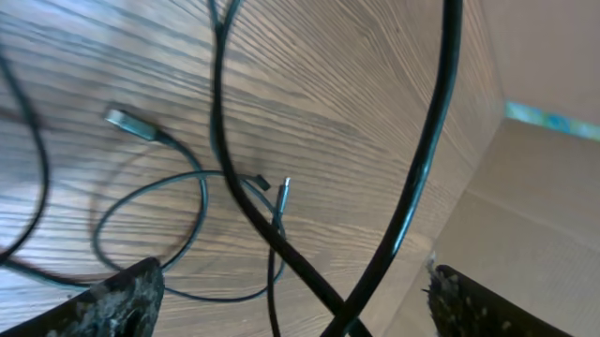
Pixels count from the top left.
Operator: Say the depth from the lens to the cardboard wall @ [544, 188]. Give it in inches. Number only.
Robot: 27.8
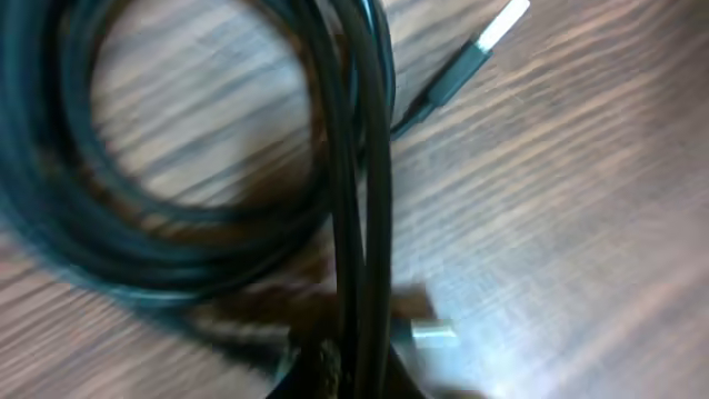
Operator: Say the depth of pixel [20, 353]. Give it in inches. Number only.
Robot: 4.3
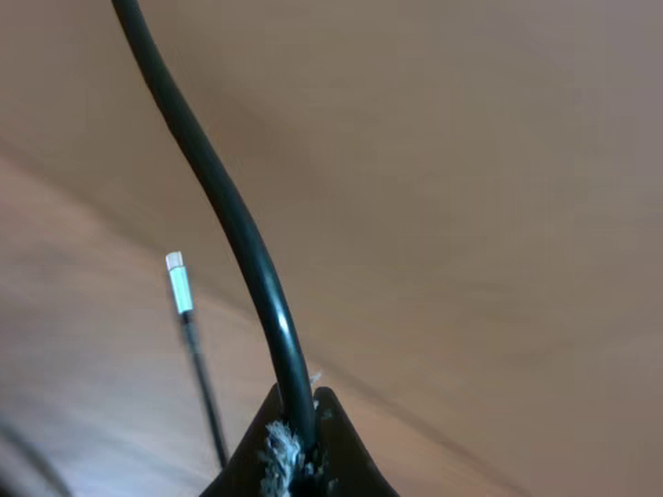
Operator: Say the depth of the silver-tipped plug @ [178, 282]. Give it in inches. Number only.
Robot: 17.4
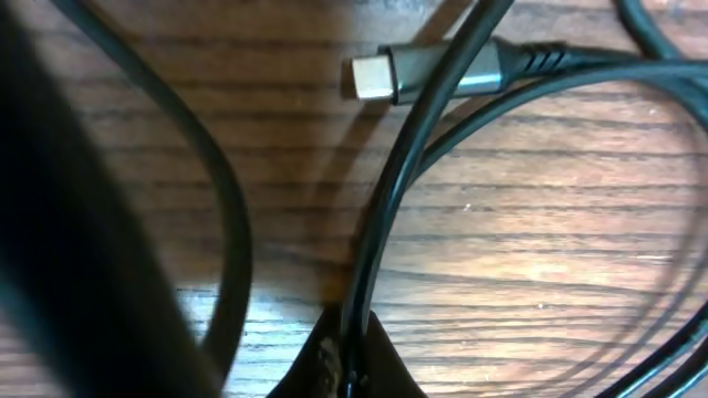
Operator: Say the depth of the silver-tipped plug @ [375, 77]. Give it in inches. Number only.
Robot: 2.8
